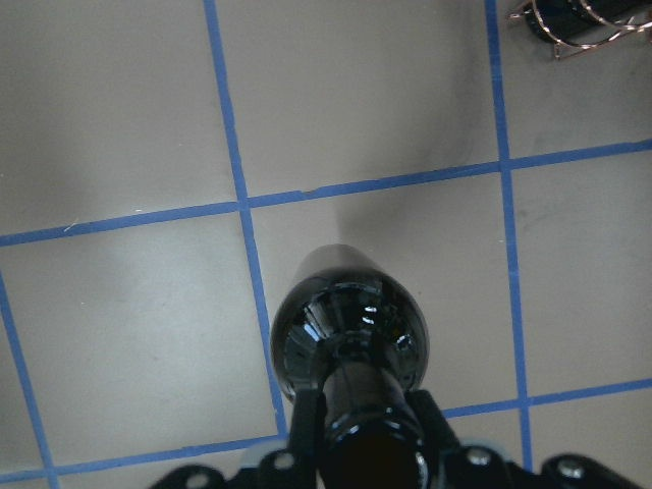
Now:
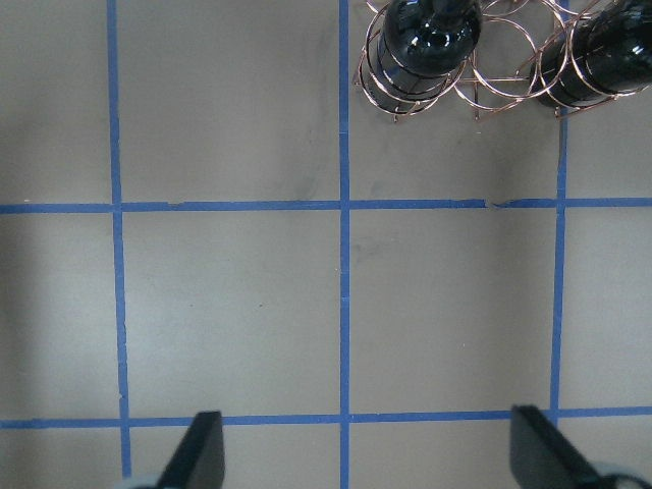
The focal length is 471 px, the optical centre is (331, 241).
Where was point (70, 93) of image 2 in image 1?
[171, 77]
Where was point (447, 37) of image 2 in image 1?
out of view
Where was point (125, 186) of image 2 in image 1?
[250, 180]
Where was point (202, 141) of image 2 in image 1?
[331, 113]
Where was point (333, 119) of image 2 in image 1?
[483, 65]
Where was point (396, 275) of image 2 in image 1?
[570, 238]
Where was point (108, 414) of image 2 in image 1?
[262, 432]
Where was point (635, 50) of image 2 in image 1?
out of view
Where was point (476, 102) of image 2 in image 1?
[651, 20]
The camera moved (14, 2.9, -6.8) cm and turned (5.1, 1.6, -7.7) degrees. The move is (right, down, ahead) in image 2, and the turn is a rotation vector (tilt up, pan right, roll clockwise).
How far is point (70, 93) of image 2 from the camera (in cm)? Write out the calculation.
In image 1: (171, 77)
Lens distortion: small
Without the rotation = (171, 77) rotated by (-5.1, -1.6, 7.7) degrees = (181, 101)
Shift in x = 181 − 70 = 111 px
Pixels from centre = 181 − 331 = -150 px
Depth = (focal length × move right − pixels from centre × move ahead) ÷ shift = (471 × 14 − (-150) × (-6.8)) ÷ 111 = (6594 − 1020) ÷ 111 = 5574 ÷ 111 = 50.2 cm
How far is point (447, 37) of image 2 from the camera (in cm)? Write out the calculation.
In image 1: out of view, so can't triangulate
Estimated depth ≈ 33.1 cm
